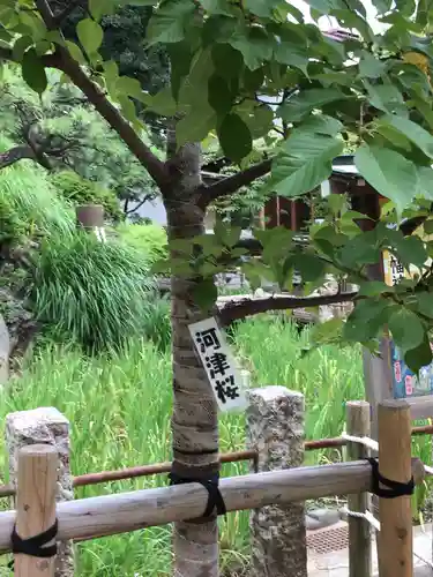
**Give your best guess for how wide the green leaf at (x=306, y=157) is. I need it in centimetres.**
Somewhere near 7 centimetres.

**What is the longest measurement of the green leaf at (x=306, y=157), in centimetres?**
It's about 12 centimetres long.

**the depth at the green leaf at (x=306, y=157), in centimetres?**
Somewhere near 137 centimetres.

